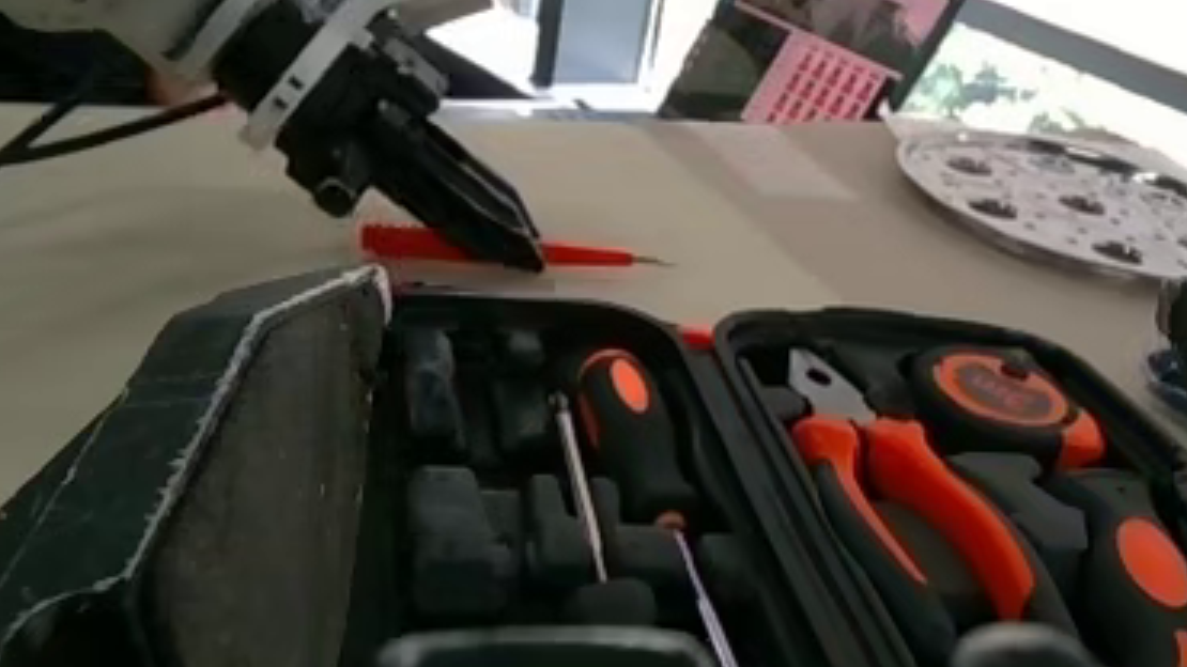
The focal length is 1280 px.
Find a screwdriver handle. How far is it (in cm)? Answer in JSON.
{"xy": [627, 424], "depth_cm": 36.6}
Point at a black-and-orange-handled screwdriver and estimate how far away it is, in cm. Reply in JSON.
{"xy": [1153, 623], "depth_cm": 31.9}
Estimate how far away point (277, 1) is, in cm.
45.1
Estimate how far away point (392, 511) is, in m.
0.327
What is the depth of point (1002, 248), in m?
0.648
